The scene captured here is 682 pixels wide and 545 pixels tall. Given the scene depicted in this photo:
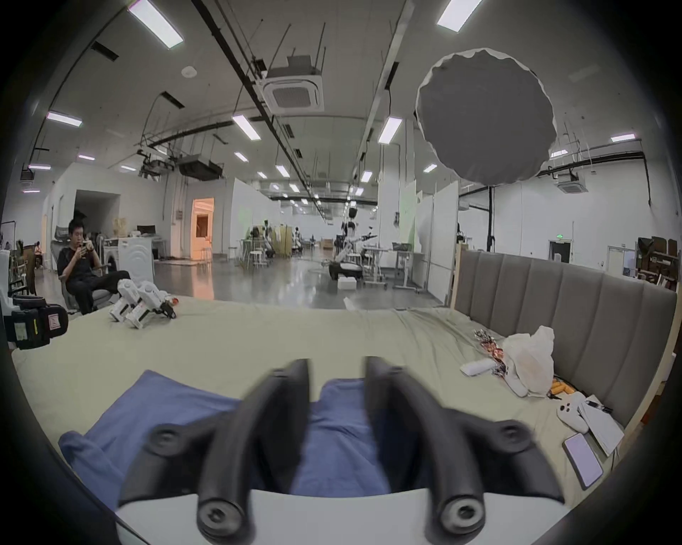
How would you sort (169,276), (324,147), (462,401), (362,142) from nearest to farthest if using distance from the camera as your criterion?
(462,401), (169,276), (362,142), (324,147)

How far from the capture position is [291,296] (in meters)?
3.00

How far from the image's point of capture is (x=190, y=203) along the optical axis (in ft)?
18.57

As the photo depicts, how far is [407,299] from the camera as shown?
303.5cm

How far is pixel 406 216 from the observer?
393.1 cm

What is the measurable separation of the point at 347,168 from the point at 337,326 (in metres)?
7.86

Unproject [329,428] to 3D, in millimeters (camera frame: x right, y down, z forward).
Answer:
(-23, 290, 306)

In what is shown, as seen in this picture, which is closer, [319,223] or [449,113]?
[449,113]

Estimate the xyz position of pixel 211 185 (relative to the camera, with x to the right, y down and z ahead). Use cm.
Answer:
(-459.8, -312.2, 574.2)

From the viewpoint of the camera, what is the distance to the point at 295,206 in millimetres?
6994

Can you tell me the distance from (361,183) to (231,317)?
720.9 centimetres

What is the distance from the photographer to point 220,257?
238.56 inches

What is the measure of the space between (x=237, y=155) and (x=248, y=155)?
451mm

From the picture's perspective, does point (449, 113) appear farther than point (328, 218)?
No

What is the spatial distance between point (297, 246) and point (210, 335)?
6487 mm

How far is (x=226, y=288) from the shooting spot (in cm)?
314.3

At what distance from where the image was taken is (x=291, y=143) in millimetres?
6309

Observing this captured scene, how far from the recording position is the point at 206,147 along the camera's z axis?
494.4 cm

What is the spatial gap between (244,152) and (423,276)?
7180mm

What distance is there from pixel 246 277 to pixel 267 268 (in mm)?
1185

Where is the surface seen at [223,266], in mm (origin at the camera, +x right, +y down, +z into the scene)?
(-3250, -183, 4960)

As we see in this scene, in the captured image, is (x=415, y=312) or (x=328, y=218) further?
(x=328, y=218)

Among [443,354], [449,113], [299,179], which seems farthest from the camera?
[299,179]
